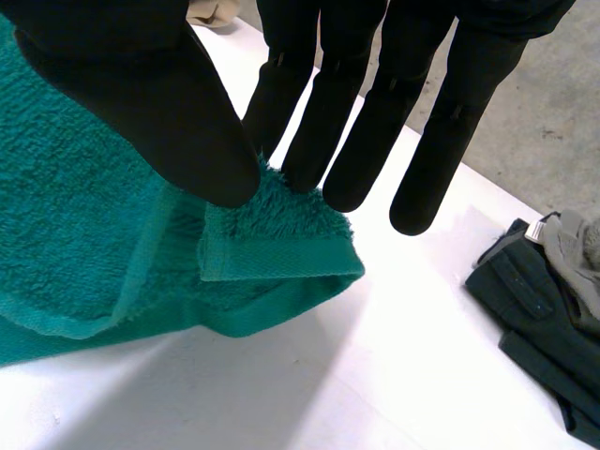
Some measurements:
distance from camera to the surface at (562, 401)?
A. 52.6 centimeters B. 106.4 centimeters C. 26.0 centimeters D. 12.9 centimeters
C.
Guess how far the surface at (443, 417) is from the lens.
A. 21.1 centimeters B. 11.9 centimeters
A.
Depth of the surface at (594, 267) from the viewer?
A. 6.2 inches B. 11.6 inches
B.
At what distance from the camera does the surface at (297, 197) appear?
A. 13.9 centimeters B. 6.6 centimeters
A.
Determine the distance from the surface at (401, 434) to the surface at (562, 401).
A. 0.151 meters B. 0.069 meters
A.
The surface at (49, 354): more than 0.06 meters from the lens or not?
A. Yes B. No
A.
